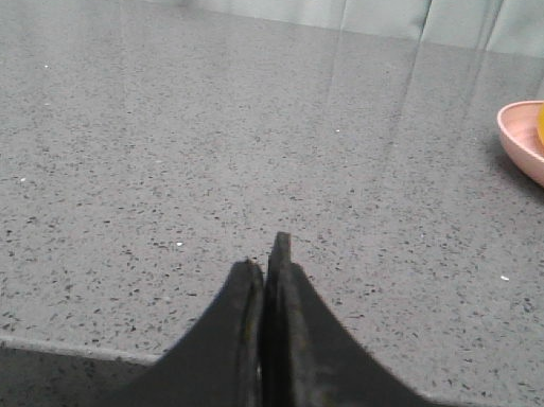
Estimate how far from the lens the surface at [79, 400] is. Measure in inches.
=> Roughly 7.6 inches from the viewpoint.
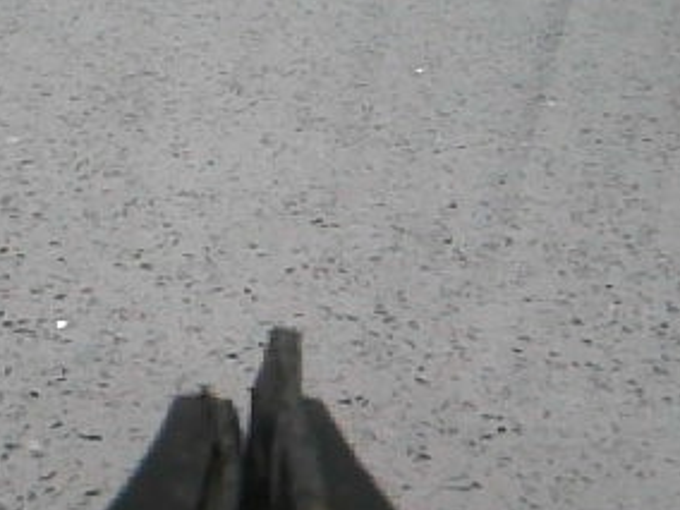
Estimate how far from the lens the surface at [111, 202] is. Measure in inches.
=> Roughly 11.4 inches from the viewpoint.
